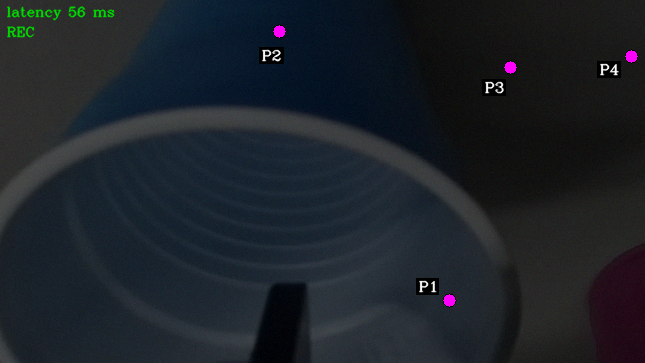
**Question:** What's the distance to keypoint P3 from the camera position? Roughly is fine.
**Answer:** 0.24 metres

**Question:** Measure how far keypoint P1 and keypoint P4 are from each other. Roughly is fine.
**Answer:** 0.12 metres

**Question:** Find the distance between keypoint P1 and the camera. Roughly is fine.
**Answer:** 0.16 metres

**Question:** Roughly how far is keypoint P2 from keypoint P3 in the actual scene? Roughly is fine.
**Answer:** 0.12 metres

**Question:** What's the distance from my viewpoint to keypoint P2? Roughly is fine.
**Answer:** 0.14 metres

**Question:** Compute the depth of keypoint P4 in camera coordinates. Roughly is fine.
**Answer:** 0.24 metres

